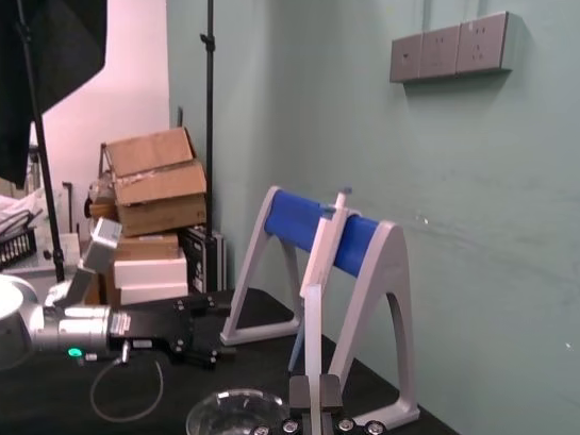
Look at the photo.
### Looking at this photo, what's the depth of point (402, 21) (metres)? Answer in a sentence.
Relative to the camera, point (402, 21) sits at a depth of 0.92 m.

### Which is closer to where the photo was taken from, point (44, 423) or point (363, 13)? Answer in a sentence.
Of point (44, 423) and point (363, 13), the shallower in depth is point (44, 423).

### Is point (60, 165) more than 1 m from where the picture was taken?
yep

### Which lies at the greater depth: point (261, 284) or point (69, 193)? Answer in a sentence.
As for point (261, 284) and point (69, 193), the farther away is point (69, 193).

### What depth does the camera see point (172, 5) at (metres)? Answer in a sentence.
The range from the camera to point (172, 5) is 2.39 m.

